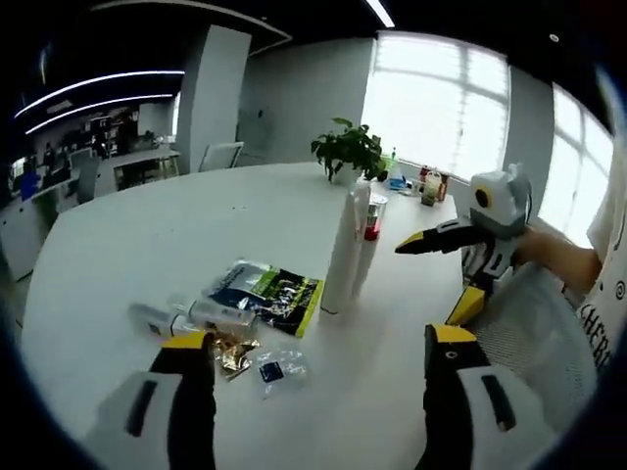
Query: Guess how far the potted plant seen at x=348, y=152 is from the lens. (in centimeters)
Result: 89.6
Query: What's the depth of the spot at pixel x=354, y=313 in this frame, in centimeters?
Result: 28.9
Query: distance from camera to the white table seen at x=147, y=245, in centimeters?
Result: 33.5
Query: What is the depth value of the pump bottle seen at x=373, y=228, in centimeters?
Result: 24.1
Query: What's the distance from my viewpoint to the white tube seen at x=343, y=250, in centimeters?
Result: 20.1
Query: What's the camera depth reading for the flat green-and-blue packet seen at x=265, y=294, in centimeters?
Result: 29.0
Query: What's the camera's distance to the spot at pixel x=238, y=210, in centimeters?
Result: 56.0
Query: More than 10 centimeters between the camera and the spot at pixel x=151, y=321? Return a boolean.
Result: true
